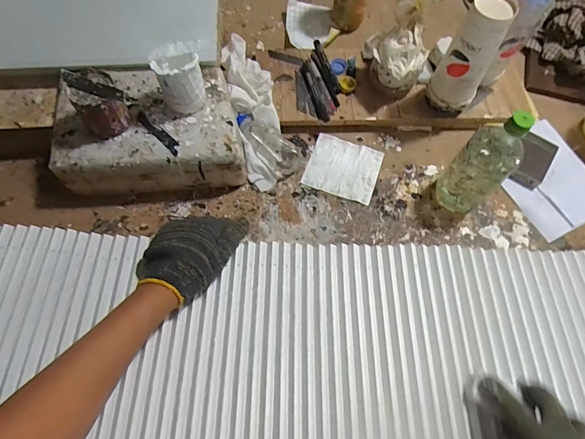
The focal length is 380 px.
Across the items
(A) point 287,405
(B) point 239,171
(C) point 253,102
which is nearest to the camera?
(A) point 287,405

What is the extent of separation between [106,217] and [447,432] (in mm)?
562

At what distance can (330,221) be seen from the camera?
2.124 feet

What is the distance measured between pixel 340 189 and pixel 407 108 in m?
0.214

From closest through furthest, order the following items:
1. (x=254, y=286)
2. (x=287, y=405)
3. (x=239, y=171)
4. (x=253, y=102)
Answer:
(x=287, y=405)
(x=254, y=286)
(x=239, y=171)
(x=253, y=102)

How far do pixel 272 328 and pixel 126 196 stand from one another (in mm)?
348

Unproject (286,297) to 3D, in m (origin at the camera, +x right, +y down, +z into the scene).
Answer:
(-0.008, 0.099, 0.482)

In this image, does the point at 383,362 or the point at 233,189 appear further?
the point at 233,189

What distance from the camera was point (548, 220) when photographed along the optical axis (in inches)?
26.64

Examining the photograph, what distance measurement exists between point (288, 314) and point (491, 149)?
383 millimetres

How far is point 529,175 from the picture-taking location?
0.703 metres

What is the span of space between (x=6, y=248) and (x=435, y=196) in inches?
25.92

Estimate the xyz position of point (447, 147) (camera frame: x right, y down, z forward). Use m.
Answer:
(0.299, -0.140, 0.738)

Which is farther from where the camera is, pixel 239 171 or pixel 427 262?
pixel 239 171

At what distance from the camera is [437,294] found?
1.652 feet

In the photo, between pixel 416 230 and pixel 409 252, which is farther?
pixel 416 230

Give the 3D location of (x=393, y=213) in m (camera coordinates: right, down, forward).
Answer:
(0.176, -0.010, 0.664)

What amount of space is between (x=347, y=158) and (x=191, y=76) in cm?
30.8

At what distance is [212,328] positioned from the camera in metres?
0.458

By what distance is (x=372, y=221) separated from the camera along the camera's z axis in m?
0.654

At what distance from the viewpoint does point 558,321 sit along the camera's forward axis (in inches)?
19.61

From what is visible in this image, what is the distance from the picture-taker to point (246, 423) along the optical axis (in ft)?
1.369

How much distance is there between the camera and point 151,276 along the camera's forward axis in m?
0.435
